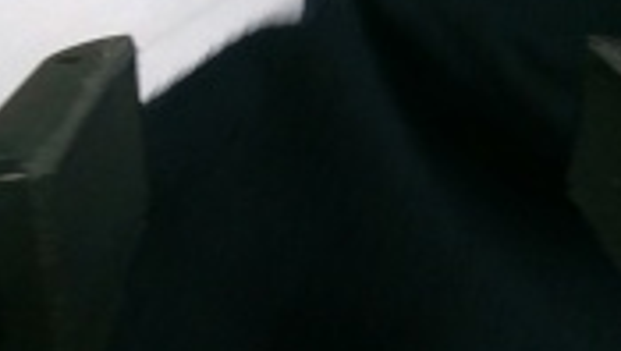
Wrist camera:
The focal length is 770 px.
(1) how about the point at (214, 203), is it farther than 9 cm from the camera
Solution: yes
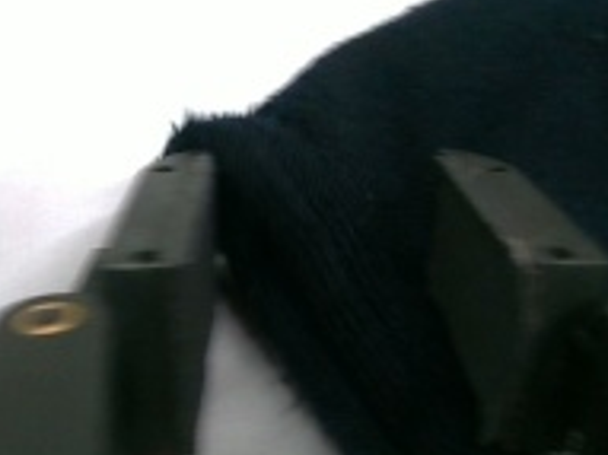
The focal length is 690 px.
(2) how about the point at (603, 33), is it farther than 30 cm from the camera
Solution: no
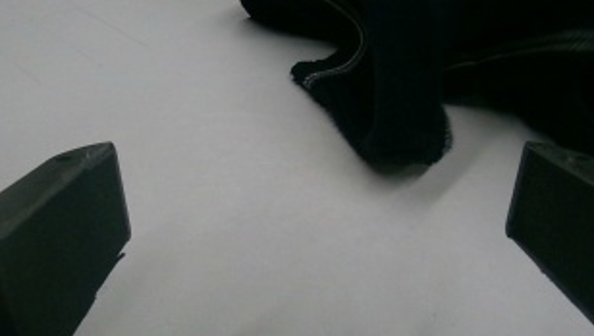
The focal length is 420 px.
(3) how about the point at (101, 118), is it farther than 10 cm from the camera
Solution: yes
